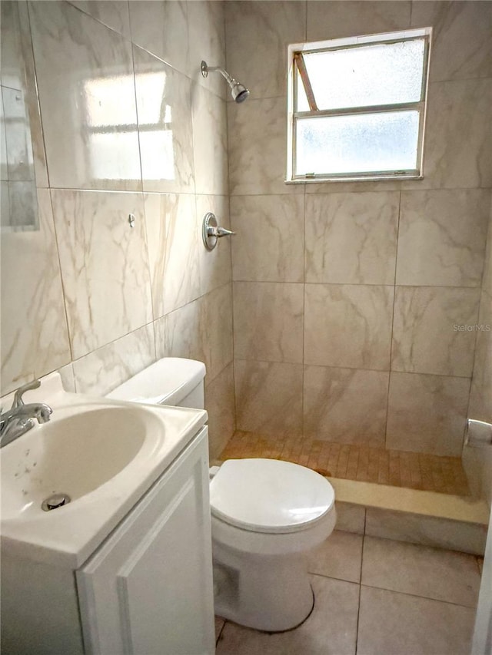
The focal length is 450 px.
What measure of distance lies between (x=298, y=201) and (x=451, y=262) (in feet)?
2.62

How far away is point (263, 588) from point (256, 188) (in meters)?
1.80

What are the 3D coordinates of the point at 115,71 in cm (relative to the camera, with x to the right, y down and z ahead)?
(-39, -77, 137)

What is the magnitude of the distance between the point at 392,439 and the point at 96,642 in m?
2.01

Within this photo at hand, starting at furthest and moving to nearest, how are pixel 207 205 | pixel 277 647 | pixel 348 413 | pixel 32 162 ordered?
1. pixel 348 413
2. pixel 207 205
3. pixel 277 647
4. pixel 32 162

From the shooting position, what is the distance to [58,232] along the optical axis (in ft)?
3.82

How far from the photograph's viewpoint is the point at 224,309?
95.5 inches

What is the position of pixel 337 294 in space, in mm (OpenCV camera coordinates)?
(475, -172, 2365)

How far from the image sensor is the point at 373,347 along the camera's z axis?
238 cm

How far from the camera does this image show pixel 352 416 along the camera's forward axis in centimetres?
250

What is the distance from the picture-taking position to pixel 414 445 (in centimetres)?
242

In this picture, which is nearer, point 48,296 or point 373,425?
point 48,296

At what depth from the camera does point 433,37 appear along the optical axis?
1978 mm

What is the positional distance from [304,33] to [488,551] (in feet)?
7.22

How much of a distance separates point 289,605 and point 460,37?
7.77 ft

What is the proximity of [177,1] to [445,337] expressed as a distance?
188cm

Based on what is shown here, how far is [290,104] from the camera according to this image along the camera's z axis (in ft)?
7.38

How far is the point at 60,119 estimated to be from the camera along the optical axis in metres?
1.14

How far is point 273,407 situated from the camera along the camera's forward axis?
2625 millimetres

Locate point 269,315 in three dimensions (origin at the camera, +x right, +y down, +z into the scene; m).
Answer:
(0.13, -0.06, 2.50)

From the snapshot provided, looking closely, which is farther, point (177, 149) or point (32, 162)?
point (177, 149)

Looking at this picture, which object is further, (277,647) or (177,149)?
(177,149)

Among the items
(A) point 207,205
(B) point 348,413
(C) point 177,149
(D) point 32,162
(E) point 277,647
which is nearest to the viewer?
(D) point 32,162
